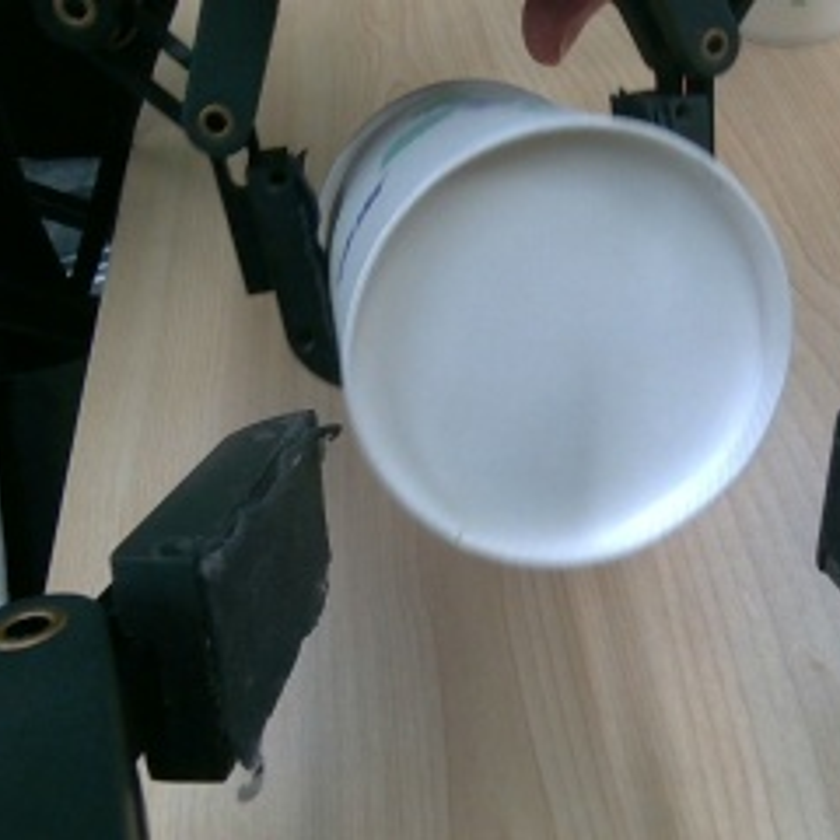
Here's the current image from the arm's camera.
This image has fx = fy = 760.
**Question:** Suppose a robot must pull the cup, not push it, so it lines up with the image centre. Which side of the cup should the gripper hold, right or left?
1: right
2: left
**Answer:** 2

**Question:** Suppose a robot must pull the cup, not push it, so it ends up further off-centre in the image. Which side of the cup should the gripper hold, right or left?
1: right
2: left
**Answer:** 1

